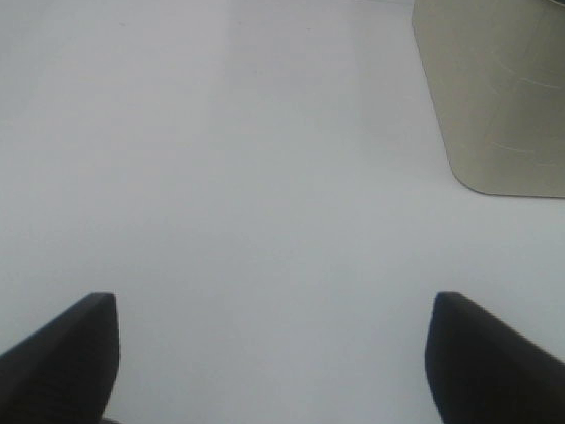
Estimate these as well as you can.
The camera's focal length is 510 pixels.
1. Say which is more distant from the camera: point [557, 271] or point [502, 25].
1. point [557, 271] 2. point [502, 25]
1.
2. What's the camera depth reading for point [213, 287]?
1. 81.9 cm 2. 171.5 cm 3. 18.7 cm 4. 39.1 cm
4.
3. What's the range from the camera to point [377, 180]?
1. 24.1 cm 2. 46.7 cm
2.
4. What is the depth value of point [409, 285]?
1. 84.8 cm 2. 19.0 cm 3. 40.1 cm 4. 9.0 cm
3.
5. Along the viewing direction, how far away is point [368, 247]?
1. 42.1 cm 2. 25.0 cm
1.
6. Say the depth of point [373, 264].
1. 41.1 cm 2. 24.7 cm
1.
